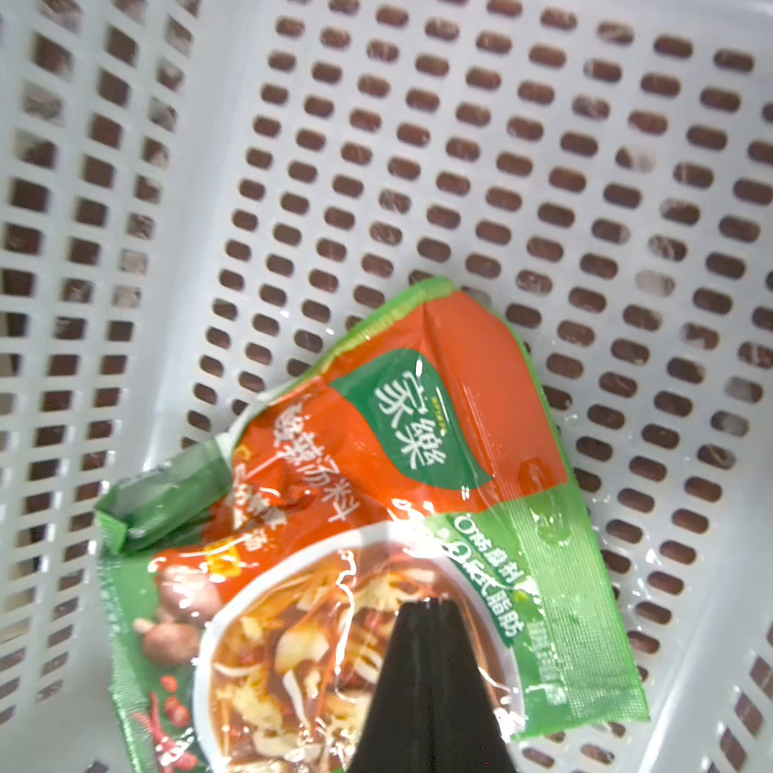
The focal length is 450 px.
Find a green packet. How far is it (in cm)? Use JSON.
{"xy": [383, 487], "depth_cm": 11.9}
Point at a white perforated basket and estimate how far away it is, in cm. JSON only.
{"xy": [747, 179], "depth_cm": 12.0}
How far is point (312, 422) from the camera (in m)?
0.12
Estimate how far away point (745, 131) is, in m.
0.12
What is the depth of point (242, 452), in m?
0.13
